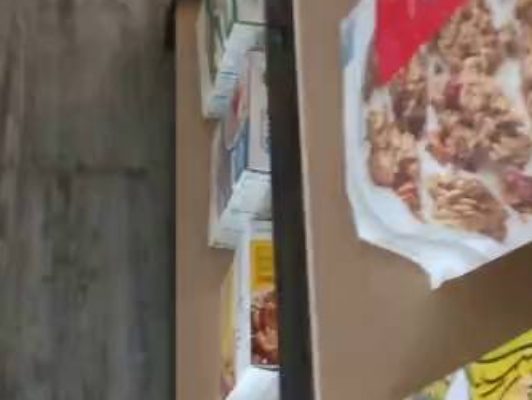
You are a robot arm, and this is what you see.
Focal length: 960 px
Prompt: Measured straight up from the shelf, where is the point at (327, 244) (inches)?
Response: ~0.0 inches

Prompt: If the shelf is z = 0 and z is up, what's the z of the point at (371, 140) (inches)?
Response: ~1.3 inches

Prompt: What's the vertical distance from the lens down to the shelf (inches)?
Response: ~12.9 inches

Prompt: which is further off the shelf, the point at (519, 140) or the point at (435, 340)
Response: the point at (519, 140)

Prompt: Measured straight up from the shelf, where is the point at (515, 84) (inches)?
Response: ~4.1 inches

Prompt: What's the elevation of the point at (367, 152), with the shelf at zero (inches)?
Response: ~1.2 inches

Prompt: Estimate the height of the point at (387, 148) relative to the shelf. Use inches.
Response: ~1.7 inches

